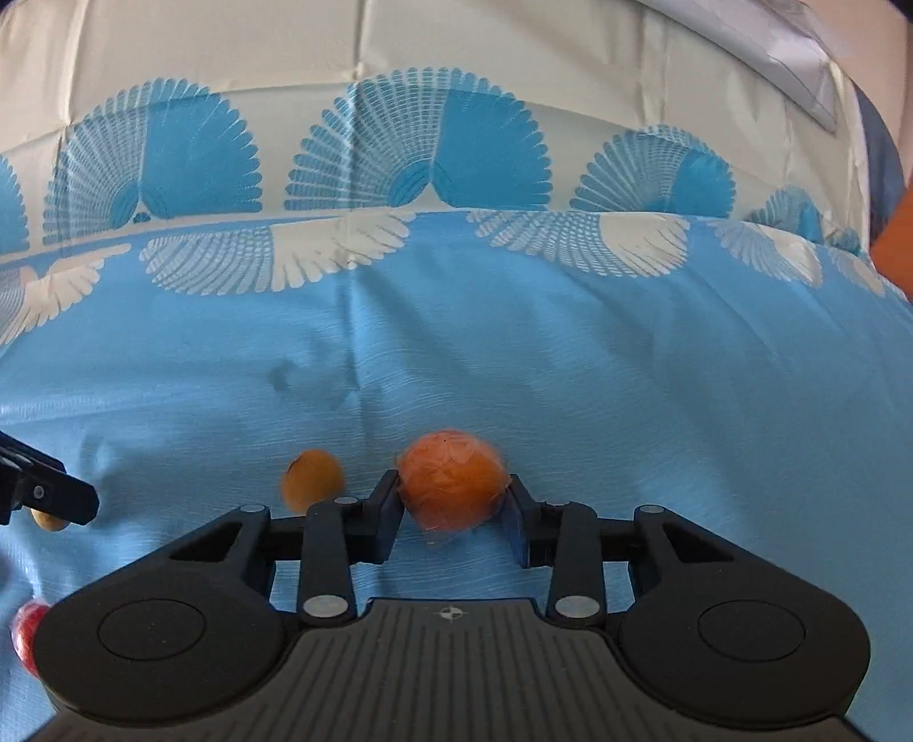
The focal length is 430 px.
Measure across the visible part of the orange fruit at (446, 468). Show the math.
Actual size: about 3.2 cm
Opposite edges: (429, 433), (475, 526)
Size in the image = sqrt((475 - 429)^2 + (526 - 433)^2) = 104 px
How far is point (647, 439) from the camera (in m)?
0.182
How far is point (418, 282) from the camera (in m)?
0.280
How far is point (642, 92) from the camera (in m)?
0.362
